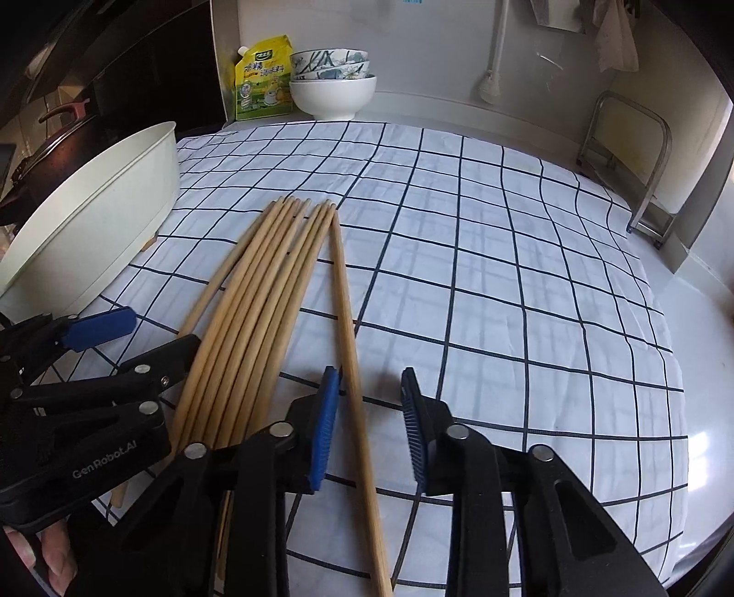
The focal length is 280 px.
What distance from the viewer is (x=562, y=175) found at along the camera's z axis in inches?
9.15

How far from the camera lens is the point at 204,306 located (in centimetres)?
14.9

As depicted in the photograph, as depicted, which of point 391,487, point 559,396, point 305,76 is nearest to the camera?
point 391,487

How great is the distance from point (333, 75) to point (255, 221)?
272 millimetres

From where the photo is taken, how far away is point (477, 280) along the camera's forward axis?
16.9 centimetres

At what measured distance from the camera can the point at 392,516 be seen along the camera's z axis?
0.303ft

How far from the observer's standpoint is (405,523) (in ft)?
0.297

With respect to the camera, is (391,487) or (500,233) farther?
(500,233)

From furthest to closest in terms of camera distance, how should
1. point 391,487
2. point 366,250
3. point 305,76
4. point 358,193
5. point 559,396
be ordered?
point 305,76
point 358,193
point 366,250
point 559,396
point 391,487

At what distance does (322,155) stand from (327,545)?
1.081 ft

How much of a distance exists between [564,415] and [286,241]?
19.6 cm

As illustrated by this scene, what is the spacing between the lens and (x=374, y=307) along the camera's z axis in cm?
15.4

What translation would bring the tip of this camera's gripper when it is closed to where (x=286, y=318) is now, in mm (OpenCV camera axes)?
(-44, -34, 16)

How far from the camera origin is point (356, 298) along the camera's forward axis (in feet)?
0.519

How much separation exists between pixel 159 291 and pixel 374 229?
0.530 feet

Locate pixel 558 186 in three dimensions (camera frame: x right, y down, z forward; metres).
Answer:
(0.212, -0.141, 0.238)

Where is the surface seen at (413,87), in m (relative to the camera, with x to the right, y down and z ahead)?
(0.077, -0.387, 0.365)

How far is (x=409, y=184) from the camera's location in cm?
23.7

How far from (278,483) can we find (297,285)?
0.379 ft

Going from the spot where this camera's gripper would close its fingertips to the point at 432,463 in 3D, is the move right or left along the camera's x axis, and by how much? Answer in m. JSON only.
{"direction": "right", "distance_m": 0.017}

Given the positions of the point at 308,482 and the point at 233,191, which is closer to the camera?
the point at 308,482

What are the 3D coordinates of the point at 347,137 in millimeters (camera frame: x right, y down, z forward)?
(-25, -210, 290)

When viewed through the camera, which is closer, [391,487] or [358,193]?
[391,487]

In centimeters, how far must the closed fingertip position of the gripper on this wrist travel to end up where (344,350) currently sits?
2.4

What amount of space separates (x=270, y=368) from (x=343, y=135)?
29.1 centimetres

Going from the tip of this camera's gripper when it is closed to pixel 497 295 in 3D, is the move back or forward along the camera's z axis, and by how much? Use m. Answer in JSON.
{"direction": "forward", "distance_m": 0.033}

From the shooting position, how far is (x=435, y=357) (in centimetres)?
13.7
